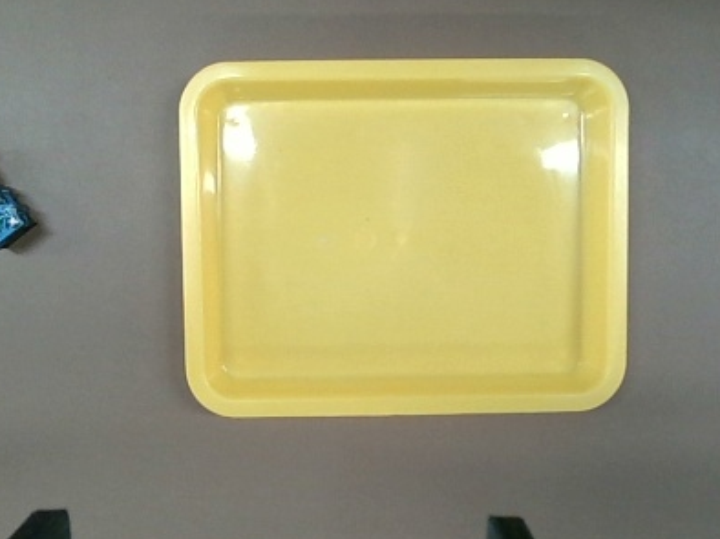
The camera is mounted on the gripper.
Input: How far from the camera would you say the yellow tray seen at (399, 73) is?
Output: 52.7 cm
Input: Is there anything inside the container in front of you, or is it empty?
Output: It is empty.
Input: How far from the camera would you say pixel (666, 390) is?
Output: 57.2 cm
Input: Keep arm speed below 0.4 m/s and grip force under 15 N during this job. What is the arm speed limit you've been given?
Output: 0.4 m/s
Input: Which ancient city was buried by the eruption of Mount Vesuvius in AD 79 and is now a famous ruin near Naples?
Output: Pompeii
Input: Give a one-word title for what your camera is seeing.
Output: Tray
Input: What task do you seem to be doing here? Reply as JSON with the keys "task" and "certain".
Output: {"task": "possibly picking up or placing an item with a tray", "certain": false}
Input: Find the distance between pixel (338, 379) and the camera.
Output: 55.9 cm
